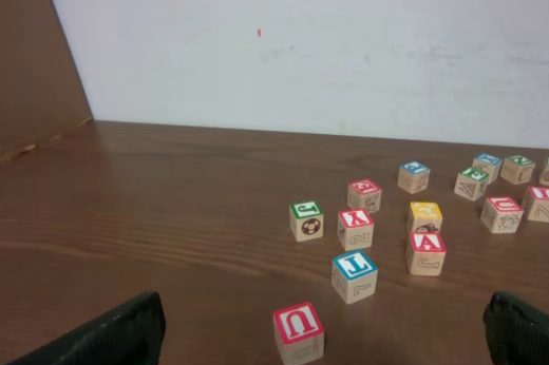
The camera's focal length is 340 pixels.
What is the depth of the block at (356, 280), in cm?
29.8
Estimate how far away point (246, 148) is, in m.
0.569
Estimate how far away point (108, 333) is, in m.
0.074
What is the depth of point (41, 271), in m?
0.326
